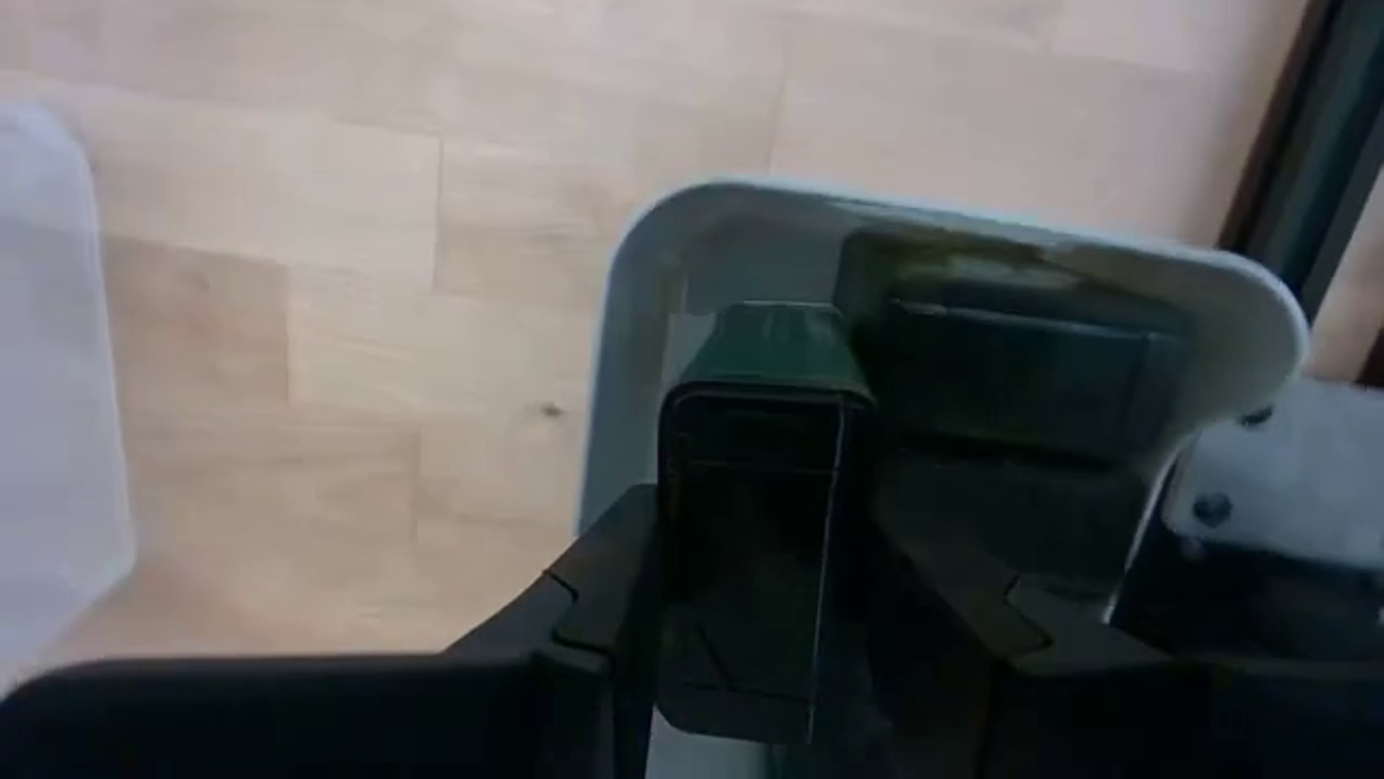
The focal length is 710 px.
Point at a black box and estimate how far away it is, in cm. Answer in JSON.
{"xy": [751, 487], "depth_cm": 9.4}
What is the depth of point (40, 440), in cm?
25.7
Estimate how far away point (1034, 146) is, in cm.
20.0
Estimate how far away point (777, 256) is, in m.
0.15
